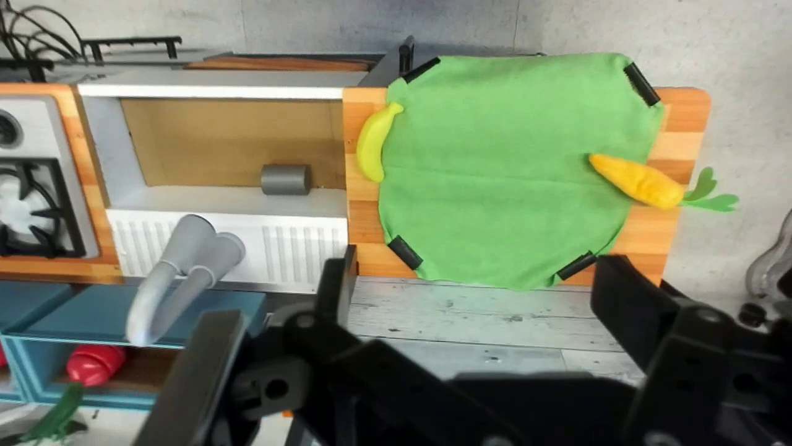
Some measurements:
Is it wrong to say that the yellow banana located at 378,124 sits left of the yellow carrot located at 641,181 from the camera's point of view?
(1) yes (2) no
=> 2
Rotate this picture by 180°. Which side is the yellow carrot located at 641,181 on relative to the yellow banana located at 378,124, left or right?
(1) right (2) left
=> 2
